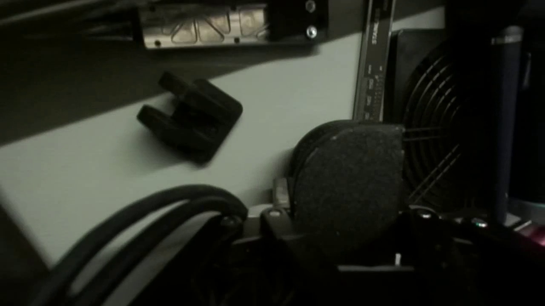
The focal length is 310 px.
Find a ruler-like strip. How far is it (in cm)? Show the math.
Location: (374, 60)
Edges: (359, 58), (387, 61)
Apparent size = √((387 − 359)² + (61 − 58)²) = 28 px
Physical size ≈ 1.7 cm
Depth = focal length × physical size ÷ apparent size = 310 × 1.7 ÷ 28 = 18.8 cm
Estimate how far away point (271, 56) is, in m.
0.17
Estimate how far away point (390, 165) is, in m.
0.13
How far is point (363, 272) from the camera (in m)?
0.10
